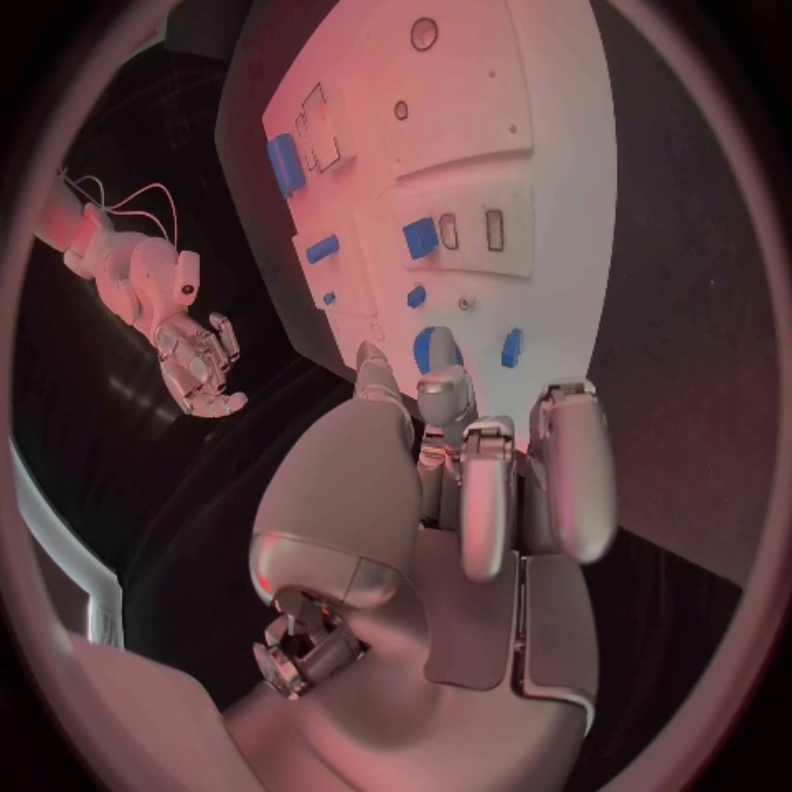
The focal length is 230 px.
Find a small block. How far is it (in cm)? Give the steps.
Pixel: (421, 238)
Opposite edges: (416, 222), (427, 254)
Span in pixels = √((427 − 416)² + (254 − 222)²) = 34 px
True span ≈ 2.1 cm
Distance from the camera = focal length × true span ÷ span in pixels = 230 × 2.1 ÷ 34 = 14.2 cm
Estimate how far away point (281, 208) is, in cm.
28.3
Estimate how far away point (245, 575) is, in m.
0.457
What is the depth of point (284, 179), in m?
0.196
